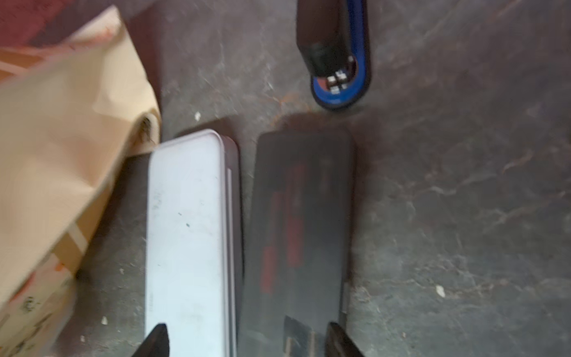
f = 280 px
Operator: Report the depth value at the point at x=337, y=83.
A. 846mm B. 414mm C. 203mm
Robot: C
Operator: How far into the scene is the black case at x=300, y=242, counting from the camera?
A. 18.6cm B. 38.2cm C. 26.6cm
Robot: A
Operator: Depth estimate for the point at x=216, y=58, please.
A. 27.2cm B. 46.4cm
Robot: A
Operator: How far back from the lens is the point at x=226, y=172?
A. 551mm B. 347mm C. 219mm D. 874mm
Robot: C
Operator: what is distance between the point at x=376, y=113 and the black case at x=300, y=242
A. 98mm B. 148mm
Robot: A
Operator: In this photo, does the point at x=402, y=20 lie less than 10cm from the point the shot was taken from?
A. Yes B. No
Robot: B
